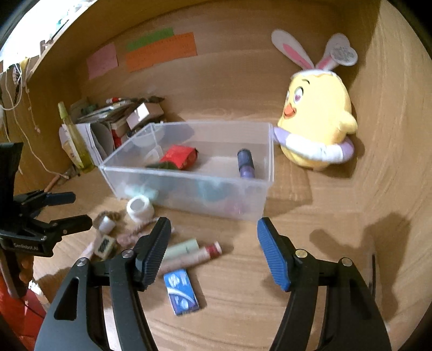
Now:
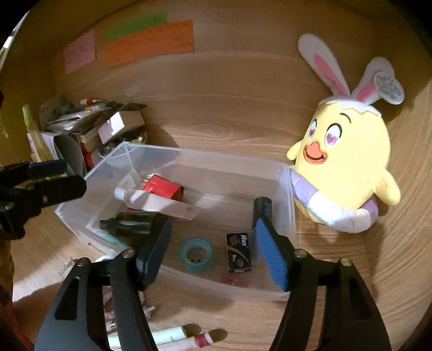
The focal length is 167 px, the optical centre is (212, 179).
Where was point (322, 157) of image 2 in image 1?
[293, 111]
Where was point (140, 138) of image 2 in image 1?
[162, 122]
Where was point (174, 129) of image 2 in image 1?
[188, 114]
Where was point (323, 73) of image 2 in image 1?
[292, 56]
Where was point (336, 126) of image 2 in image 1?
[299, 88]
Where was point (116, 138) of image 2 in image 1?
[142, 123]
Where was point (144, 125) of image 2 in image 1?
[163, 115]
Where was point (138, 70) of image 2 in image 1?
[155, 72]
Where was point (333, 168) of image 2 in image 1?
[302, 117]
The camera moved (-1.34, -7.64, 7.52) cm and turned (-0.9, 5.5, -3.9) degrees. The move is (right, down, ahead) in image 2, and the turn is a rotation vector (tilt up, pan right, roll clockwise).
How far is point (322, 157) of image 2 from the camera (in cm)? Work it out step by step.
Same point in image 1: (293, 111)
Lens distortion: too large to triangulate
Depth ≈ 16.3 cm
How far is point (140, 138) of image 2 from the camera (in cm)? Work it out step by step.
Same point in image 1: (162, 122)
Lens distortion: too large to triangulate
Depth ≈ 29.1 cm
